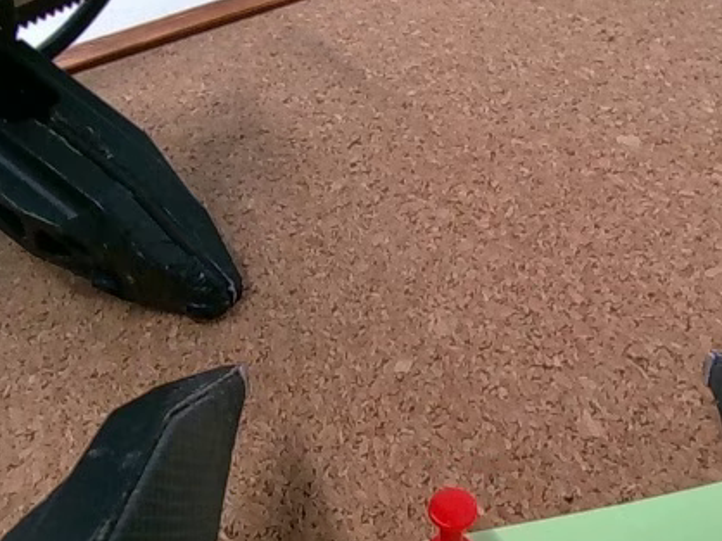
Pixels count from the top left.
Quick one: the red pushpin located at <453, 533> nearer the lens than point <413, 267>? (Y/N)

Y

